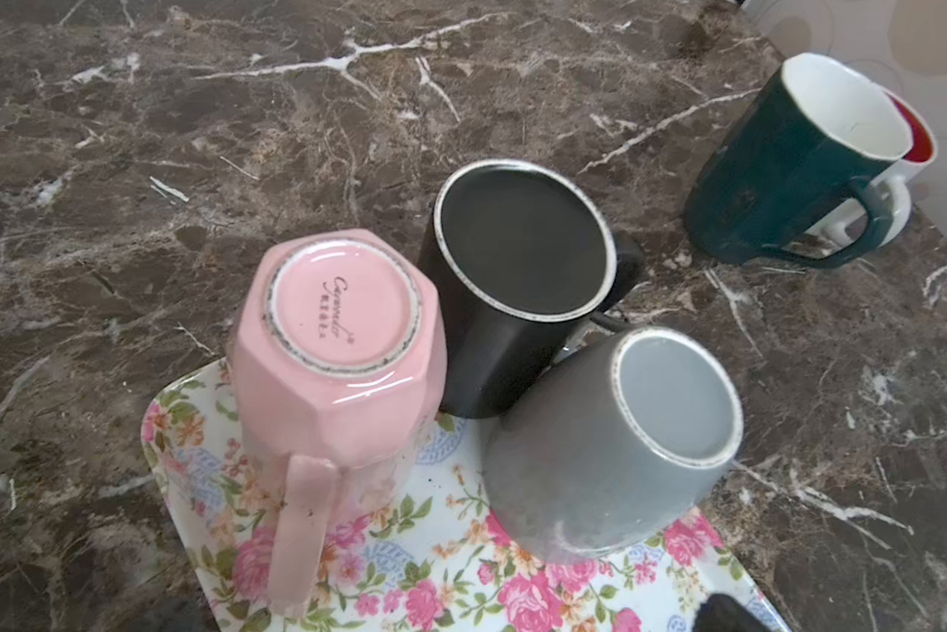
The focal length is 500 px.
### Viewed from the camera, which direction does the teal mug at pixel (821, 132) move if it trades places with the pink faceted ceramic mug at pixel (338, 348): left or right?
Left

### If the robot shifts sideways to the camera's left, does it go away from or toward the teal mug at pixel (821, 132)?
Away from

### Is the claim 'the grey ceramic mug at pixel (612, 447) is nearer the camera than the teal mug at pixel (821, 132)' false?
No

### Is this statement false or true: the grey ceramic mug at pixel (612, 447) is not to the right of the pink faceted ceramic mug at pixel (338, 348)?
False

